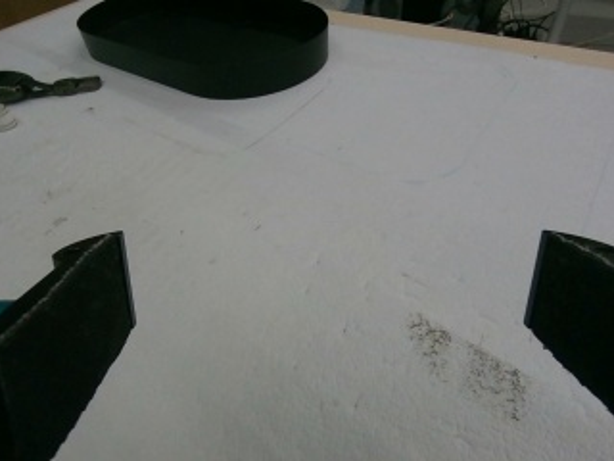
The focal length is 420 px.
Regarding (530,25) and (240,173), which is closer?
(240,173)

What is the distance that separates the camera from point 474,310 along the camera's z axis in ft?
0.628

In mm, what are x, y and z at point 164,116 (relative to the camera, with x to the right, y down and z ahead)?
(-117, -93, 334)

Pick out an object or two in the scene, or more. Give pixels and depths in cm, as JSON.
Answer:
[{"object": "black oval tray", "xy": [204, 37], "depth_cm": 44.5}]

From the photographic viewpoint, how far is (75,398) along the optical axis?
66 mm

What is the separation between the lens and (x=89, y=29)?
44.9 cm

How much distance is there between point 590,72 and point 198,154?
30.8 centimetres

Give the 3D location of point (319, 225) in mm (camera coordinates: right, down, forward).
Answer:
(7, -3, 234)

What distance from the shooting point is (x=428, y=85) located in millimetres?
338

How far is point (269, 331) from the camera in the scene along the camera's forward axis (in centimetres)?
18.9

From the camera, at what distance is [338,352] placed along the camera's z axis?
0.180 meters

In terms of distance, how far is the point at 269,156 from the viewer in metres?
0.284

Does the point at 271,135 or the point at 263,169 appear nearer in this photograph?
the point at 263,169

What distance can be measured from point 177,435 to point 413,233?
0.487 feet

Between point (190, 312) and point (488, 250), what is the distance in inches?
5.94

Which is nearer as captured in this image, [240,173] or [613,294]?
[613,294]

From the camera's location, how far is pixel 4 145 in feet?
1.050

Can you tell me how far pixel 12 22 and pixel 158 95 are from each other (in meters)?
0.462
